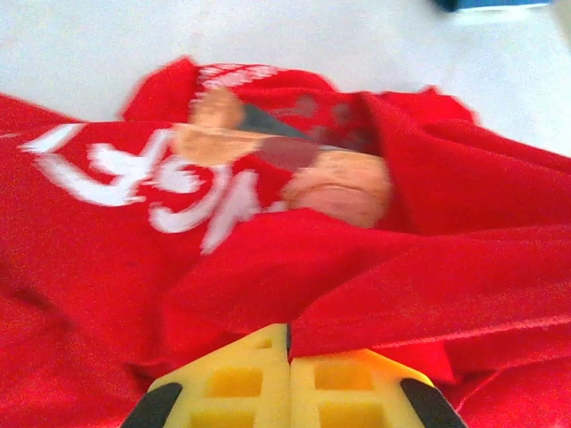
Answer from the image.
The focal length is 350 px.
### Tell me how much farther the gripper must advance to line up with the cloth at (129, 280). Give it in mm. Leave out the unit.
87

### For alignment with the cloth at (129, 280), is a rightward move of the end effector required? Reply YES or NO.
NO

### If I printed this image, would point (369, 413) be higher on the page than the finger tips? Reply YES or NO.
NO

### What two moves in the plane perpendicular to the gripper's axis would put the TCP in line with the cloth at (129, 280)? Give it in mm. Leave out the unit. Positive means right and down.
(-88, 44)

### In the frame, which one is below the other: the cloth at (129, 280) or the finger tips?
the finger tips

